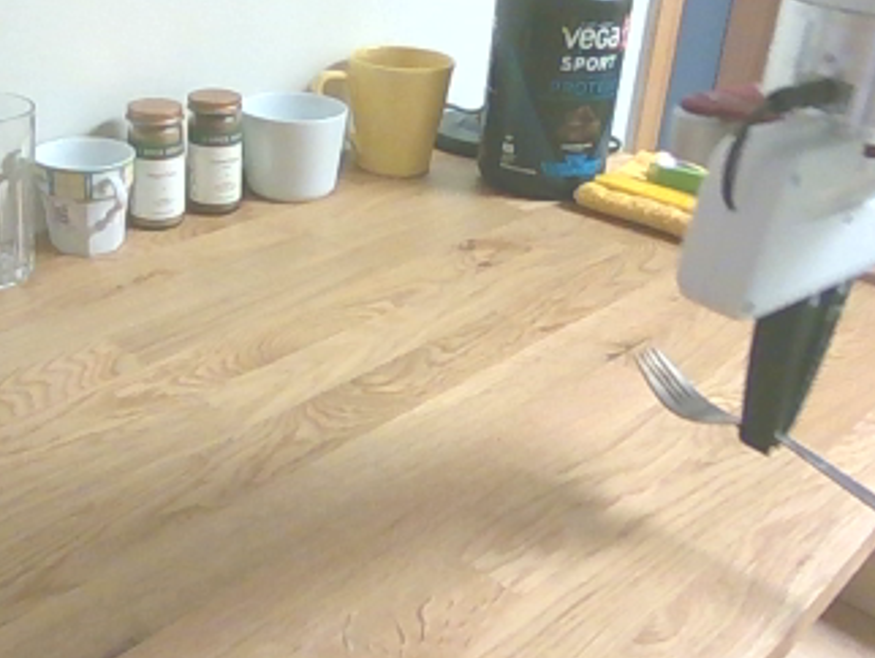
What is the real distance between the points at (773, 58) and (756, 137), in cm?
7.2
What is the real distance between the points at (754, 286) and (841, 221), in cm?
6.7
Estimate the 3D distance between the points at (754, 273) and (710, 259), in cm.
1.8
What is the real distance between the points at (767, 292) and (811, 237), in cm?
3.3
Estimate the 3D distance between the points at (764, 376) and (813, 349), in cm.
2.6
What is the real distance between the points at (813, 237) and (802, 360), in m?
0.086
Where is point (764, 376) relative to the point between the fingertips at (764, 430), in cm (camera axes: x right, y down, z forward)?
-0.9, -3.0, -2.2
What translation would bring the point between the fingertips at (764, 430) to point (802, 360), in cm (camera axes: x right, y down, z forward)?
0.4, -3.9, -3.3
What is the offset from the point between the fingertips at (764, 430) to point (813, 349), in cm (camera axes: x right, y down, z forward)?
1.2, -4.4, -2.8
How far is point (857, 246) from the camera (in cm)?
48.8
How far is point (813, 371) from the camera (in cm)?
52.9
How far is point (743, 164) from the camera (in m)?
0.424
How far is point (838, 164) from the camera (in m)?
0.444
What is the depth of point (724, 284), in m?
0.439
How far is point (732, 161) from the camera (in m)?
0.422
